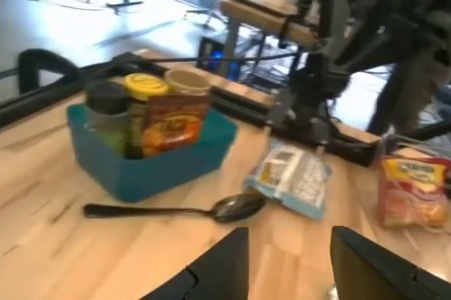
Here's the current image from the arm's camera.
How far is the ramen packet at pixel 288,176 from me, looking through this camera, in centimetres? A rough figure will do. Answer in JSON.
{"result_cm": 45}

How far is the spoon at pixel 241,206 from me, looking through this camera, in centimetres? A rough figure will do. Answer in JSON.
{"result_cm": 40}

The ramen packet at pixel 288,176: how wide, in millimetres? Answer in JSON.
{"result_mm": 103}

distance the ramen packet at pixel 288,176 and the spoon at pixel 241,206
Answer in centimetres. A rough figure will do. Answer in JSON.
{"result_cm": 9}

